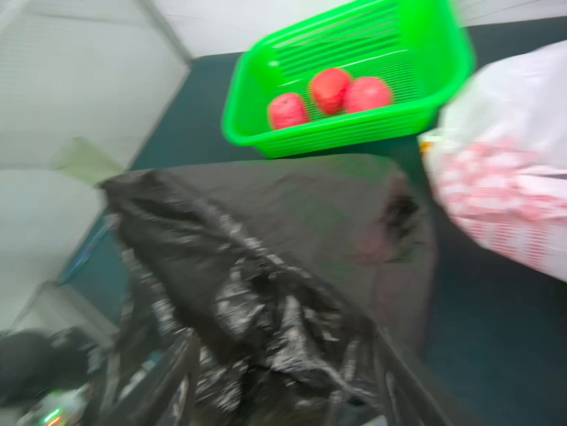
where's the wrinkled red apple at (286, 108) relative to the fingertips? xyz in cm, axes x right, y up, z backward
(1.2, 21.8, -32.8)
